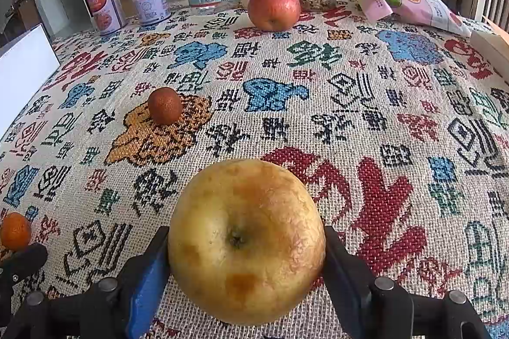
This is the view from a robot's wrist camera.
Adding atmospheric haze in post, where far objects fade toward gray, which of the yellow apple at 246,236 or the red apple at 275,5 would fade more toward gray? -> the red apple
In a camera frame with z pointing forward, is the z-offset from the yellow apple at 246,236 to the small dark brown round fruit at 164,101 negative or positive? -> positive
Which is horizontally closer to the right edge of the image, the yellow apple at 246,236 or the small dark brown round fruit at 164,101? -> the yellow apple
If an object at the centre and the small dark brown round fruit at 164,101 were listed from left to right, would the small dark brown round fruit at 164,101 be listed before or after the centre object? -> before
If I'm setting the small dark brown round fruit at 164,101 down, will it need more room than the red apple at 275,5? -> no
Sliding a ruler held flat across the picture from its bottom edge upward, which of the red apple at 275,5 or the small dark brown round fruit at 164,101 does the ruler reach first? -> the small dark brown round fruit
